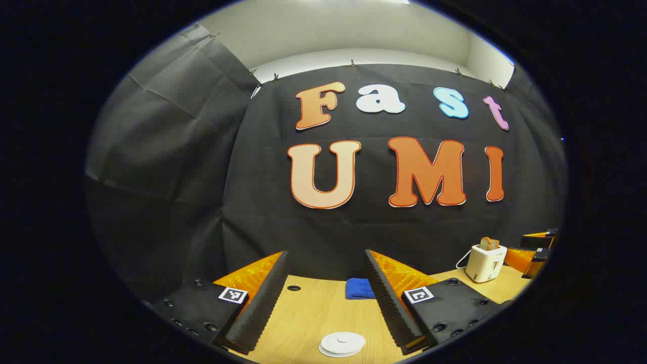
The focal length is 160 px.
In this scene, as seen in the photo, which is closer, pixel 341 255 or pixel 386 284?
pixel 386 284

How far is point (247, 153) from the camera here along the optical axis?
71.1cm

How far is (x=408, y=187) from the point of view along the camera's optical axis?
0.56m

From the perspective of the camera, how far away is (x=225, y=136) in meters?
0.66

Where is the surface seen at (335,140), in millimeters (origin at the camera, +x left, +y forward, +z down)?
(-49, 675, -220)

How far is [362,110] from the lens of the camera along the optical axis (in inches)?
26.36

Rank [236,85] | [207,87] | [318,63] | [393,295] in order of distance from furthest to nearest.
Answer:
[318,63]
[236,85]
[207,87]
[393,295]

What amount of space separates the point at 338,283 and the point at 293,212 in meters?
0.42

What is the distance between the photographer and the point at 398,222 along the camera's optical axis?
57.4 centimetres

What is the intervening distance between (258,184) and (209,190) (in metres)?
0.24

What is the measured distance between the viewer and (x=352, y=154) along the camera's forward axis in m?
0.65

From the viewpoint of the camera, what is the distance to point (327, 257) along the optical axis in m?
0.64

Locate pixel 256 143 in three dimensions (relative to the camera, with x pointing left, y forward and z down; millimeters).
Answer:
(331, 716, -231)

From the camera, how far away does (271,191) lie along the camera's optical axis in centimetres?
69.1

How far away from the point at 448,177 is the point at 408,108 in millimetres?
410

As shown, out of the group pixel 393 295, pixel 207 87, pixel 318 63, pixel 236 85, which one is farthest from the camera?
pixel 318 63

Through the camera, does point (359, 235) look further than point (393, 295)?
Yes

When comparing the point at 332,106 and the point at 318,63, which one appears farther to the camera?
the point at 318,63

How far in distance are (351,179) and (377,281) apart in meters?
0.56

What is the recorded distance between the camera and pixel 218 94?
1.859ft

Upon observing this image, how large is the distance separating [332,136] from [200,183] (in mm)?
613

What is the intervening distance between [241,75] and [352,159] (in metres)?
0.92

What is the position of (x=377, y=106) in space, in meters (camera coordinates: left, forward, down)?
(-0.253, 0.662, -0.428)
